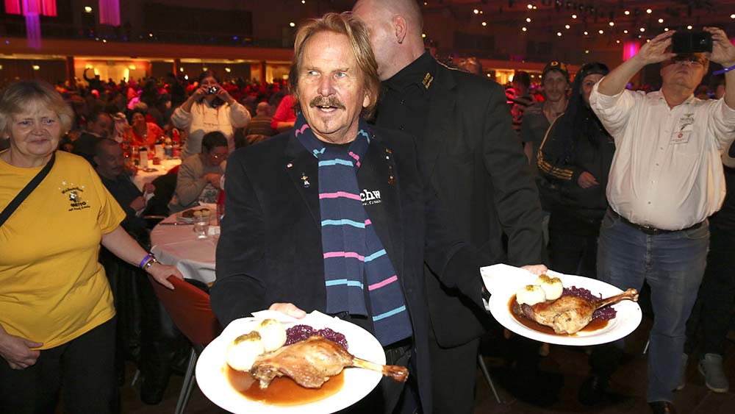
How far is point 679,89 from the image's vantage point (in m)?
2.94

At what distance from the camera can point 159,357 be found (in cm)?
349

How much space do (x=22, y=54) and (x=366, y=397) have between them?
2185cm

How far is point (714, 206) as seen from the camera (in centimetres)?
300

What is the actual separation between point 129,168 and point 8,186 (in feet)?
12.0

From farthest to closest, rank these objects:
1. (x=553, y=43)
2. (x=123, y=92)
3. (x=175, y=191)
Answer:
(x=553, y=43)
(x=123, y=92)
(x=175, y=191)

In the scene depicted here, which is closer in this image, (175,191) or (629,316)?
(629,316)

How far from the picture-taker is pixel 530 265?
192 centimetres

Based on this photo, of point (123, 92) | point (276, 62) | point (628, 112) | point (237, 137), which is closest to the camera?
point (628, 112)

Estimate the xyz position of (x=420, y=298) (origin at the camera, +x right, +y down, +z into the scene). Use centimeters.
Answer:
(17, 29, 177)

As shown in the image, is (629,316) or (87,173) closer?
(629,316)

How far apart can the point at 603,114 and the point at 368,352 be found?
229 centimetres

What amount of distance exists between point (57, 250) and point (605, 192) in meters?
3.18

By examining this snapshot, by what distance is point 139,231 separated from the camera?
158 inches

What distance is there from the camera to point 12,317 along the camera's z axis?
2311 mm

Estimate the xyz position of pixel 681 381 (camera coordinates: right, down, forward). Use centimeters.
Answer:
(207, 115, 373)

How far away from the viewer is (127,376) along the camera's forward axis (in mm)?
3975

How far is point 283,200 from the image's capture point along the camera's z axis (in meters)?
1.60

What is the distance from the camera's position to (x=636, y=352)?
4.22 metres

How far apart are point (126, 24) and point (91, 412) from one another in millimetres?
22557

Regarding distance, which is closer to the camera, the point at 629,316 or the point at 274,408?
the point at 274,408

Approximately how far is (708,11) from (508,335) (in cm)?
2777

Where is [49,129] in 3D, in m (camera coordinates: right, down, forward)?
(-1.36, -0.33, 2.42)
